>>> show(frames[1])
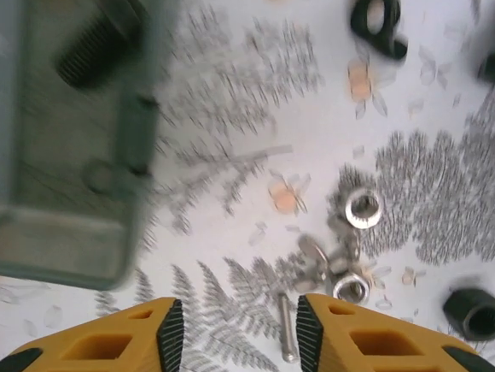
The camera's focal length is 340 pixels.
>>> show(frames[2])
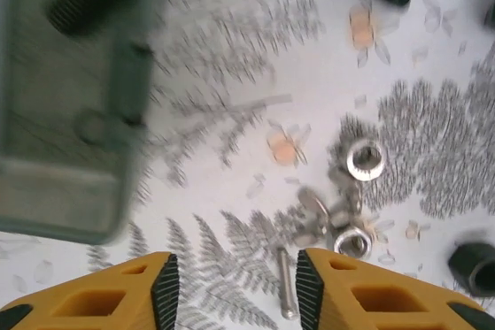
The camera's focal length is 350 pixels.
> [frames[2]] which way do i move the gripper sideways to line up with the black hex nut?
right
